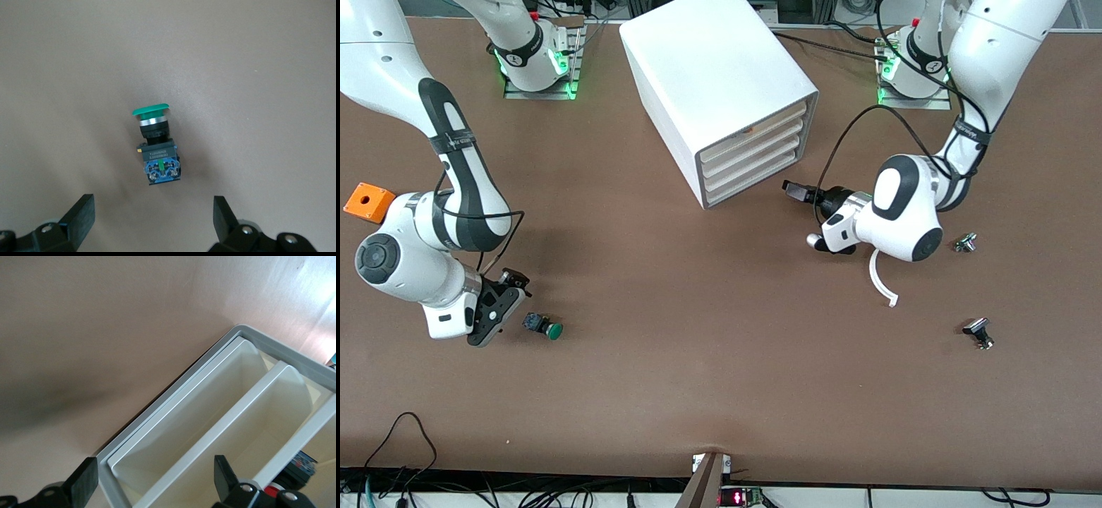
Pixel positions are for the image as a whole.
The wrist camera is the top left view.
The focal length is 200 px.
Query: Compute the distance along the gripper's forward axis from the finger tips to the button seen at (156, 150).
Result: 37 mm
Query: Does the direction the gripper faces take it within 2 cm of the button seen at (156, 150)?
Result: no
